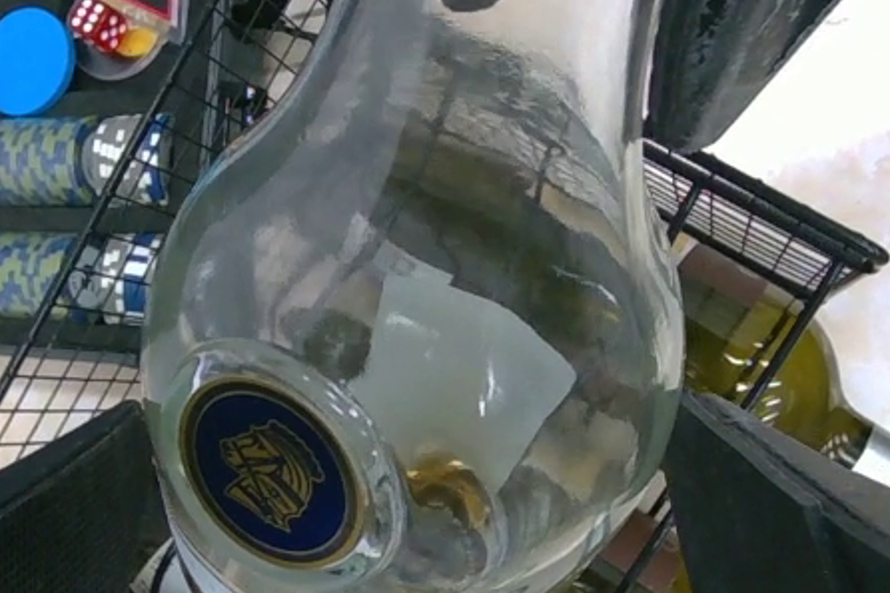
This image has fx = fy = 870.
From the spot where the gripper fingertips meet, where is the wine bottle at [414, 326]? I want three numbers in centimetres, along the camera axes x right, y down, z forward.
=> (-0.1, -1.7, -4.2)
